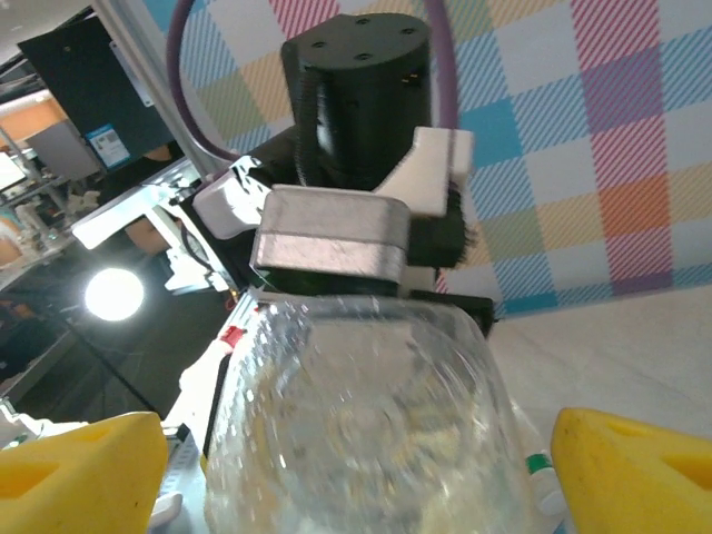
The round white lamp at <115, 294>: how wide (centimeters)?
roughly 14.7 cm
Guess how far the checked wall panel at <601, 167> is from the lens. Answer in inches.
24.2 in or so.
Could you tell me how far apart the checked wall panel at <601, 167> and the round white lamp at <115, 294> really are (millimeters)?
About 1147 mm.
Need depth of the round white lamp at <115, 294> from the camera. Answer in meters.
It's roughly 1.162 m from the lens.
